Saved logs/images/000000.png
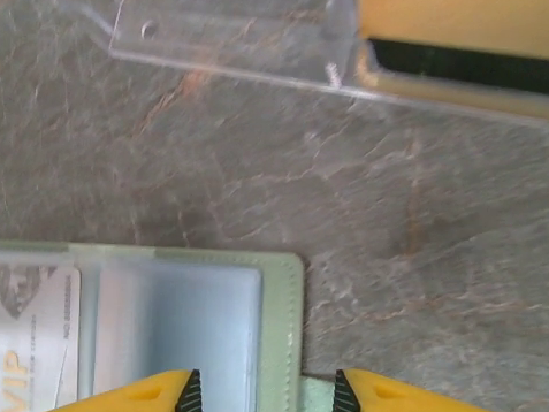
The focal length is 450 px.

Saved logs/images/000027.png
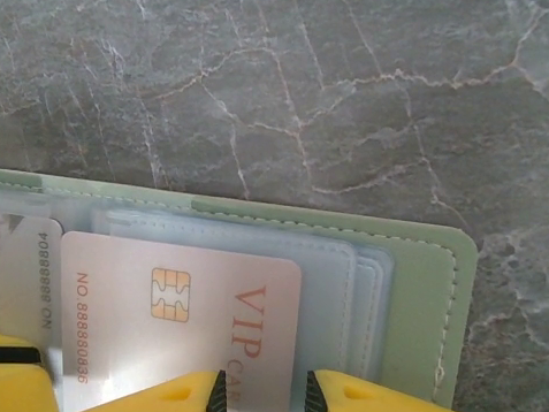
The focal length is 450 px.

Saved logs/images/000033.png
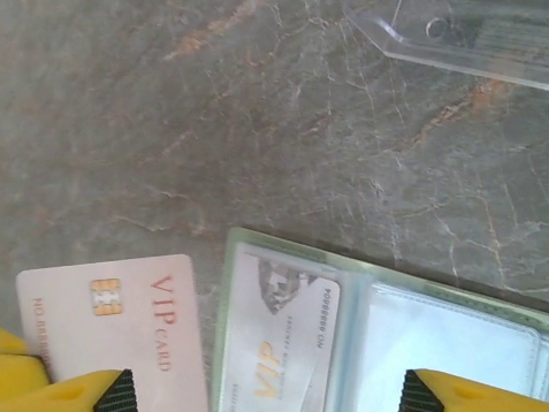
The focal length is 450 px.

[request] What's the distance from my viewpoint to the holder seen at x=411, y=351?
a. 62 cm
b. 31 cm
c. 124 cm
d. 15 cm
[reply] d
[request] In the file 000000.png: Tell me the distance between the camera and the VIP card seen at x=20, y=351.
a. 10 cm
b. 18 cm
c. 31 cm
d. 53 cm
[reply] b
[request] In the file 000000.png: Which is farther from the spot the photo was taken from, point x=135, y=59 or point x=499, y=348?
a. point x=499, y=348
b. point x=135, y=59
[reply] b
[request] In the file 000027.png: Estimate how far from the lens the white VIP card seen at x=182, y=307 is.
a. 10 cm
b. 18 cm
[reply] a
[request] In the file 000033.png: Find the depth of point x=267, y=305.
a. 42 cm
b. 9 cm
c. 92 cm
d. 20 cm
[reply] d
